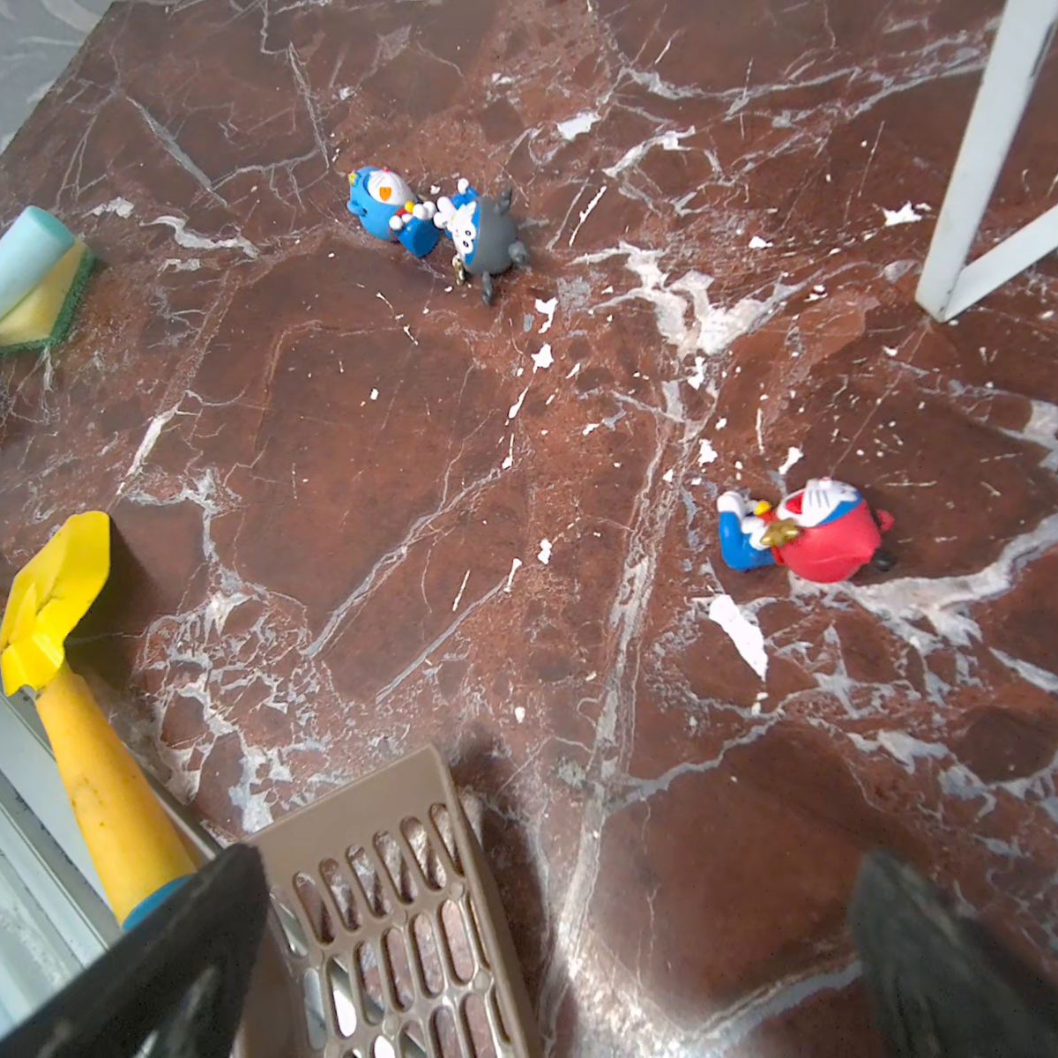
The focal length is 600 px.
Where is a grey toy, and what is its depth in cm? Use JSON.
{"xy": [475, 222], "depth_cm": 25.3}
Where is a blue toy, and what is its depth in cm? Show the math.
Pixel: (381, 196)
Endpoints: (351, 173), (432, 249)
Size in pixels = sqrt((432 - 351)^2 + (249 - 173)^2) = 111 px
True size ≈ 5.1 cm
Depth = focal length * true size / size in pixels = 600 * 5.1 / 111 = 27.6 cm
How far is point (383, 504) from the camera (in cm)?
25.6
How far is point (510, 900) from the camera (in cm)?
18.8
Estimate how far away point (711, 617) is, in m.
0.20
